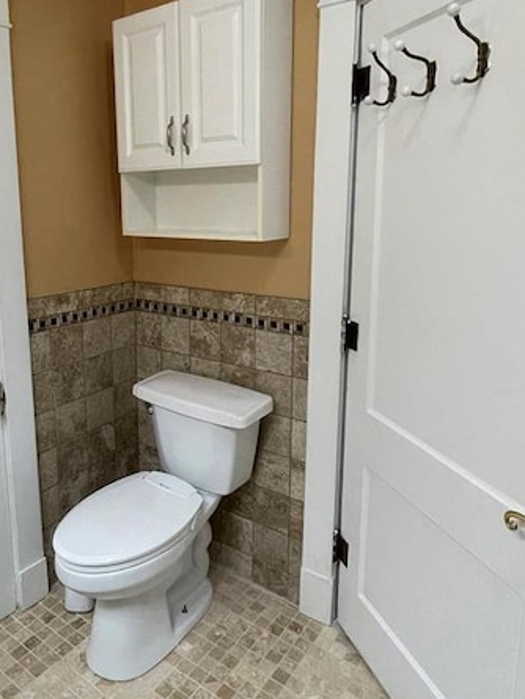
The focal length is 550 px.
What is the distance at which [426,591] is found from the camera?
1.48m

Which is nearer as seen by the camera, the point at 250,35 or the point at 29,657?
the point at 250,35

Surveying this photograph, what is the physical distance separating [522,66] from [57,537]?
158 centimetres

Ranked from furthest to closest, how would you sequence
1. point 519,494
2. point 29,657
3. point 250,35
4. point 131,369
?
point 131,369 > point 29,657 > point 250,35 > point 519,494

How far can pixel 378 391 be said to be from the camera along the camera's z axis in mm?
1580

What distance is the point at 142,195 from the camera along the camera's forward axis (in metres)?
1.93

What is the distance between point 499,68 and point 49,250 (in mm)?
1364

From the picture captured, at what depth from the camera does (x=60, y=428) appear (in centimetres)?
192

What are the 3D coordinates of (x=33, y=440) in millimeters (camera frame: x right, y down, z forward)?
(-784, 304, 1814)

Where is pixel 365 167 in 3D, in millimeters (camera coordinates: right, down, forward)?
(271, -505, 1511)

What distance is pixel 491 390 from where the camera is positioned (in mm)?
1198

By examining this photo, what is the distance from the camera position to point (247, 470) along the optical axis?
1.90 m

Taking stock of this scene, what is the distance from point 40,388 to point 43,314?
255mm

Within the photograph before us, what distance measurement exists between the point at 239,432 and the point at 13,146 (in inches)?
44.9

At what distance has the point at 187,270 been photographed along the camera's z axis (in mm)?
1975

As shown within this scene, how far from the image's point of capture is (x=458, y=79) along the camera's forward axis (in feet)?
3.72

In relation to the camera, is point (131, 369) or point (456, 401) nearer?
point (456, 401)

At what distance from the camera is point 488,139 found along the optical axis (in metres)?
1.12

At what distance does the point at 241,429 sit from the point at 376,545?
1.61 ft

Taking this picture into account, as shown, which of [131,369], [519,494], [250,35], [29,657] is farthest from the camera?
[131,369]

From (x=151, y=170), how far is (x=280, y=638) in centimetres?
156

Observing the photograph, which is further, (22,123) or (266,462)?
(266,462)

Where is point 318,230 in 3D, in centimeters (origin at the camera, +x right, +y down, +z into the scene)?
(15, -36, 164)
